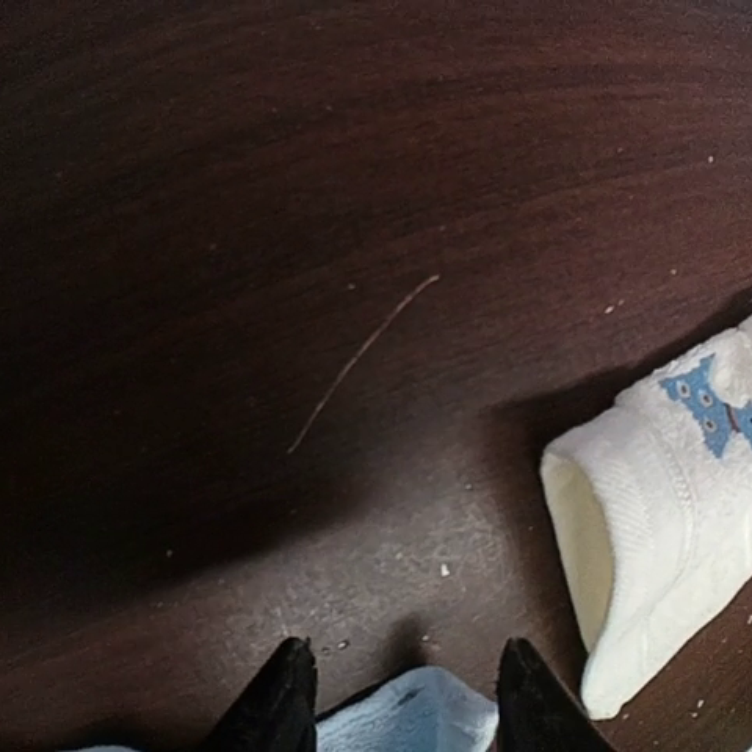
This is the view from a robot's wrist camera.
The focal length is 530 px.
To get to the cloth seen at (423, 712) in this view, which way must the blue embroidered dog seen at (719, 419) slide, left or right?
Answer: Left
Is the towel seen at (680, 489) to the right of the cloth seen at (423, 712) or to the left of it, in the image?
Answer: Right
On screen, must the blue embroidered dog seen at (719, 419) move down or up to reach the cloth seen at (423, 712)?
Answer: Down
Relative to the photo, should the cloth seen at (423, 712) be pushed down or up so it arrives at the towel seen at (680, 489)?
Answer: Up
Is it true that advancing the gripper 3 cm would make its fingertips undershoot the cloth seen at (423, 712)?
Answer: No
